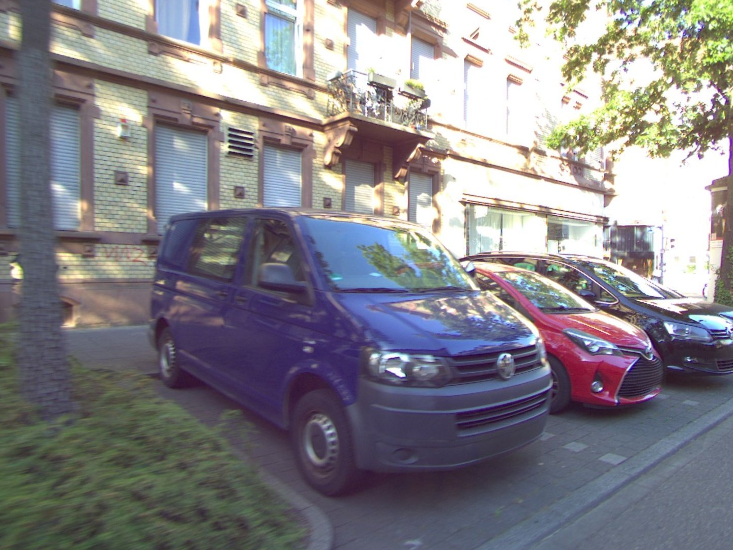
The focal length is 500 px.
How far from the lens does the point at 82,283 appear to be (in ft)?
29.0

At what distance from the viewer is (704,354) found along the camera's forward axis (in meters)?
6.36

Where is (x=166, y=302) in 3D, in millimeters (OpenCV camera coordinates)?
(-2218, 291, 5626)

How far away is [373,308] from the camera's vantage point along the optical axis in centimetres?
319

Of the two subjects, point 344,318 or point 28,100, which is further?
point 344,318

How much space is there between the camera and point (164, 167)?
9.95m

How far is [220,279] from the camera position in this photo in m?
4.57

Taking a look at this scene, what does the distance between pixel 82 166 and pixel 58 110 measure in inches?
284

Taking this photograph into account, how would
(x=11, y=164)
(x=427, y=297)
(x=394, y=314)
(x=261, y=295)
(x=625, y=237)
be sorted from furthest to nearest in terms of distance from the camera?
(x=625, y=237)
(x=11, y=164)
(x=261, y=295)
(x=427, y=297)
(x=394, y=314)

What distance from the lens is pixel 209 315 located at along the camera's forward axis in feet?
15.4

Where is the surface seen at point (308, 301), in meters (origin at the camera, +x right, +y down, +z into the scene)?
(-0.40, 0.18, 3.46)

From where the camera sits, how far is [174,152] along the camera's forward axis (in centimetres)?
1009

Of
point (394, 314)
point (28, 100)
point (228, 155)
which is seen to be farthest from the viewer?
point (228, 155)

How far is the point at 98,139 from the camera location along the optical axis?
903 cm

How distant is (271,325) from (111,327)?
20.1ft

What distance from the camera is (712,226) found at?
50.4 ft

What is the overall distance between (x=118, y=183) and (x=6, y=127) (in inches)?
70.4

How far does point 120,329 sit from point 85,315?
74cm

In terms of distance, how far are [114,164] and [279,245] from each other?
433cm

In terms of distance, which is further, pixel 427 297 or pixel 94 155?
pixel 94 155

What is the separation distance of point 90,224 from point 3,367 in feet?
17.1

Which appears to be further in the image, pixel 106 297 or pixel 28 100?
pixel 106 297

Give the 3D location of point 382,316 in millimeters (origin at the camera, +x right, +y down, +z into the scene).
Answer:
(102, 245, 3110)
